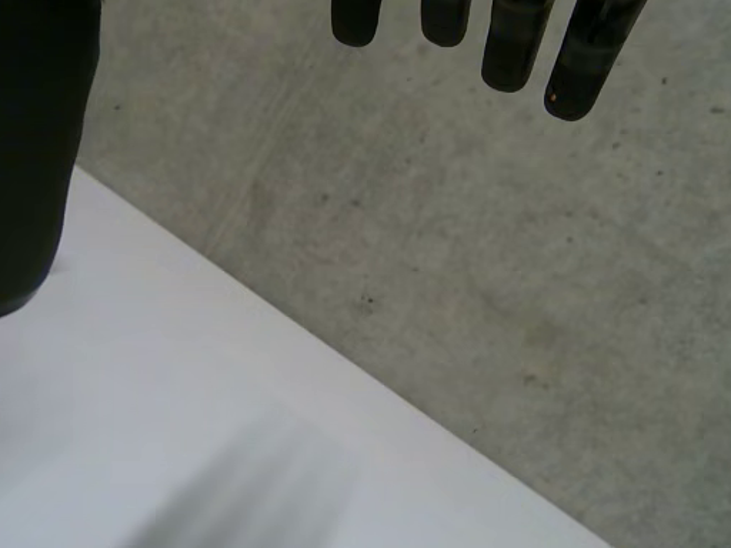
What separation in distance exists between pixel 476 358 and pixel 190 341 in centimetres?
32.6

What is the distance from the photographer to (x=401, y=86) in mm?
632

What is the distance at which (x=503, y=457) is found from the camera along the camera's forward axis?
2.227ft

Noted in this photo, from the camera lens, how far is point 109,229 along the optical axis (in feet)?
2.07

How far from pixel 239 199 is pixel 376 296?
0.21 m

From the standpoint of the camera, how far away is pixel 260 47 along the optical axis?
663 mm

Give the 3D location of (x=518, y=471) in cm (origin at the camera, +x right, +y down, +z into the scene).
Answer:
(17.8, 23.0, 67.7)

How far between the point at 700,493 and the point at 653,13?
19.95 inches

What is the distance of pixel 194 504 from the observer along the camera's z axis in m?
0.36

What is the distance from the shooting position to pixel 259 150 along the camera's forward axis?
0.69 metres

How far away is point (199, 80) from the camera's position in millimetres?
688

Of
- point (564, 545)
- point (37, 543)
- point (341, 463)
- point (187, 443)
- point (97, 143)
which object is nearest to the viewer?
point (37, 543)

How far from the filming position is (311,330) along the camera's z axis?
27.86 inches

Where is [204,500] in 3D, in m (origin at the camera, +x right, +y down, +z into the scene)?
(-0.106, 0.148, 0.370)

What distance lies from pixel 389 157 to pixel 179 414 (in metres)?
0.37

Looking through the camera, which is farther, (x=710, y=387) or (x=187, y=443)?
(x=710, y=387)

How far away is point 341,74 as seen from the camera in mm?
646

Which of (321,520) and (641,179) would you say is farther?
(641,179)

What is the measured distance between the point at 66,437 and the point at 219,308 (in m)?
0.28

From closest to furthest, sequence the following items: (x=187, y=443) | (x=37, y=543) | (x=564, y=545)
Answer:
(x=37, y=543)
(x=187, y=443)
(x=564, y=545)

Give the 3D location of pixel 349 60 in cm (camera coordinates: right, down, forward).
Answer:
(-1.9, -24.8, 64.1)

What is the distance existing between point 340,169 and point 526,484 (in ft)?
1.41

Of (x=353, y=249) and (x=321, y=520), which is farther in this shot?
(x=353, y=249)
